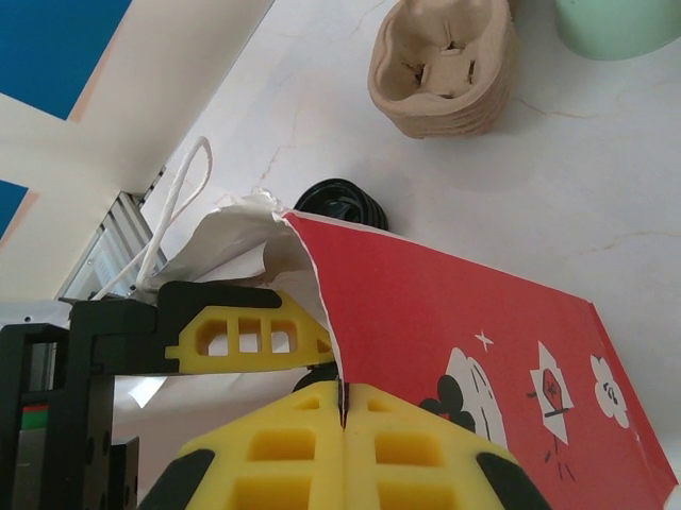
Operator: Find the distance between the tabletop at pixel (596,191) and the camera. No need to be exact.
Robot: 32 cm
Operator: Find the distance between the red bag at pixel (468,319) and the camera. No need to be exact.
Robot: 14 cm
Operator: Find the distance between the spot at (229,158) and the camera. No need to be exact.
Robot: 58 cm
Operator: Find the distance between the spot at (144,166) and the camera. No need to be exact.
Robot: 73 cm
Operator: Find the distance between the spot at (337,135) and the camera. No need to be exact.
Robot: 48 cm
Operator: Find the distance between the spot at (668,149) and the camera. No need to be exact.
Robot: 30 cm
